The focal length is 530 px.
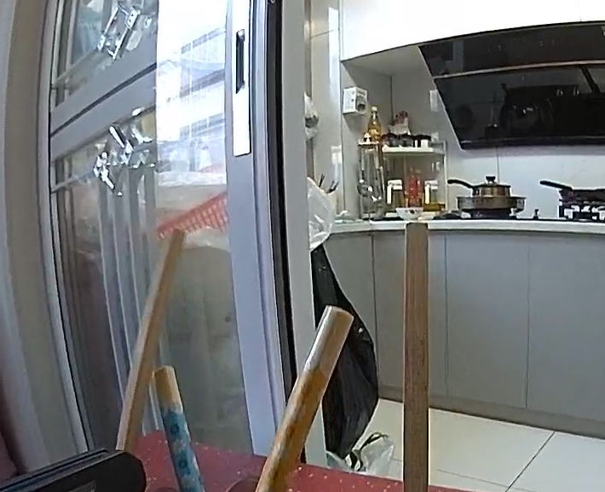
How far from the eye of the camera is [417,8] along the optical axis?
2.098m

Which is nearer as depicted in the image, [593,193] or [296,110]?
[296,110]

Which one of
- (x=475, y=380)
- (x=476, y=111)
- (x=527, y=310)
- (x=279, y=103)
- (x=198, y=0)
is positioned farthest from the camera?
(x=476, y=111)

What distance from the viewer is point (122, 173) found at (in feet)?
2.571

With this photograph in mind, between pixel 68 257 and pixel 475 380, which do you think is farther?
pixel 475 380

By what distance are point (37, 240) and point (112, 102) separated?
410 mm

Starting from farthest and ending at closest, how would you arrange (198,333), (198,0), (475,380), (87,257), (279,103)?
(475,380) > (87,257) > (198,333) > (198,0) > (279,103)

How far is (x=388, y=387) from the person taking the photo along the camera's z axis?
217.1cm

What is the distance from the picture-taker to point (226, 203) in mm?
591

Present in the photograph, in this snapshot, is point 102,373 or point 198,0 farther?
point 102,373

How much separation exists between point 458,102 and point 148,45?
1.894m

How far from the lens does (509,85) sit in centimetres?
213.8

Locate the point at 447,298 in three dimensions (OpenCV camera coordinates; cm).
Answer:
(55.8, 19.7, 196.7)

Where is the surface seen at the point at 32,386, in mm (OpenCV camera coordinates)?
(-606, 260, 1022)

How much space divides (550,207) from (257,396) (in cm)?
177.1

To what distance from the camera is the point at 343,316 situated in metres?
0.142

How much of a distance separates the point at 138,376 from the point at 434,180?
2404 mm

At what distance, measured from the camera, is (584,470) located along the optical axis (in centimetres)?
134.9

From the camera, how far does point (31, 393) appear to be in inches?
40.14

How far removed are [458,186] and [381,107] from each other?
0.659 m

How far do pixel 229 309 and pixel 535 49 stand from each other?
1.725m

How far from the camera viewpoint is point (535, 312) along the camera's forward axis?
1717 mm

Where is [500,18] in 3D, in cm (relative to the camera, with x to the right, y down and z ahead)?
(70.6, -94.8, 184.5)
